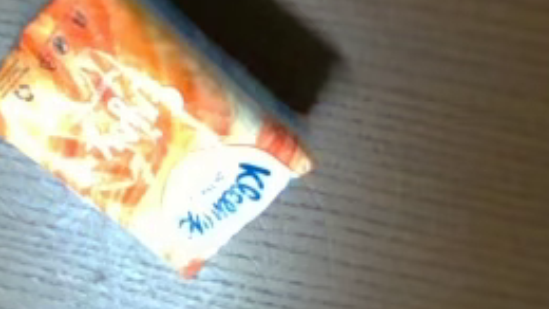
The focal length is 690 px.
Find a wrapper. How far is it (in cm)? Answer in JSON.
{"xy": [117, 98], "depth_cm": 16.1}
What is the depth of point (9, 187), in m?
0.209
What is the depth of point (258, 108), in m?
0.165
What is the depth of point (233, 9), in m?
0.184
